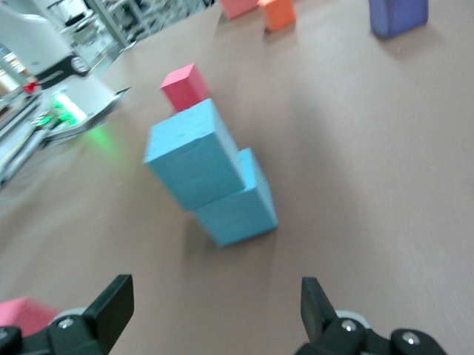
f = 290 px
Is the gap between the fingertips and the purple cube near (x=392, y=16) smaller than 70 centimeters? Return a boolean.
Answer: True
